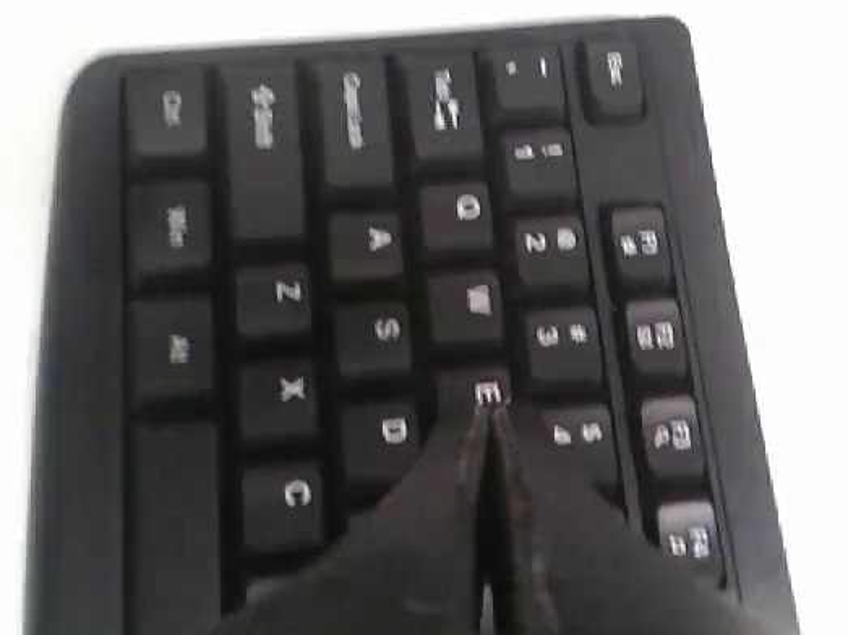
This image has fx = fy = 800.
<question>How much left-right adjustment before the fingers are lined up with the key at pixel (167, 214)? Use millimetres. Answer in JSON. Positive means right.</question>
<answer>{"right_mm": -63}</answer>
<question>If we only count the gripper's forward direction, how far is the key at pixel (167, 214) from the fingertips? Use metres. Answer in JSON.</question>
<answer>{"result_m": 0.054}</answer>
